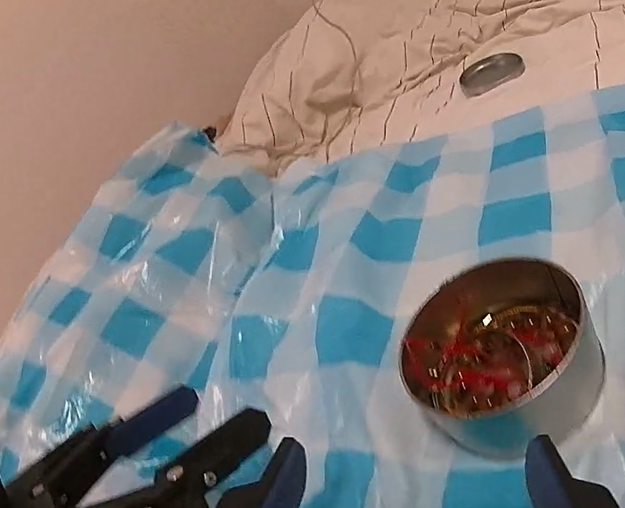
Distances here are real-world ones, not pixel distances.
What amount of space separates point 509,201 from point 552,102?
0.587 feet

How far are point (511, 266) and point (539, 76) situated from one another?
15.59 inches

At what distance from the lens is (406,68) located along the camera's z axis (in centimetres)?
74.1

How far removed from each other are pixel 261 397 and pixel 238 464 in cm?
16.5

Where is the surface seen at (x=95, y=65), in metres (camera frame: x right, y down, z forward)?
(-0.480, -0.415, 0.807)

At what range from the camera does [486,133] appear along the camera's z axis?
0.429m

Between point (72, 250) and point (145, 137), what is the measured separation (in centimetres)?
43.1

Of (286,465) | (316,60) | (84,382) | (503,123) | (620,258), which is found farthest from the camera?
(316,60)

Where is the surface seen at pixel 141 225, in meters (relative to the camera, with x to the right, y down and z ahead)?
(-0.214, -0.042, 0.523)

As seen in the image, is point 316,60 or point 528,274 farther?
point 316,60

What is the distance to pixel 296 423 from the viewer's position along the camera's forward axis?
0.283 meters

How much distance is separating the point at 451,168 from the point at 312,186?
13.9cm

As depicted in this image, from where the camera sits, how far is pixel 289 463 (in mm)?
101

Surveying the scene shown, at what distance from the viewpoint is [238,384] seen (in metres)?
0.336

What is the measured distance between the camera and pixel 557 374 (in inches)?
5.85

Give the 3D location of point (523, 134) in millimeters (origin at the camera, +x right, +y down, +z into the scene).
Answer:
(196, -125, 386)

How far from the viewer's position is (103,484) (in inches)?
13.33

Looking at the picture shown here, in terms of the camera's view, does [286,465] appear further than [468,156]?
No

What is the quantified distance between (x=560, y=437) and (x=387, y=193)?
29.2 centimetres

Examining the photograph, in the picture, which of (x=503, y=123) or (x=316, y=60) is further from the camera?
(x=316, y=60)

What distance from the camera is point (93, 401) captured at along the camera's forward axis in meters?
0.381

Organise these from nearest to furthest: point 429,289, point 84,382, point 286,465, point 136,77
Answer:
1. point 286,465
2. point 429,289
3. point 84,382
4. point 136,77

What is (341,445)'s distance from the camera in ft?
0.787
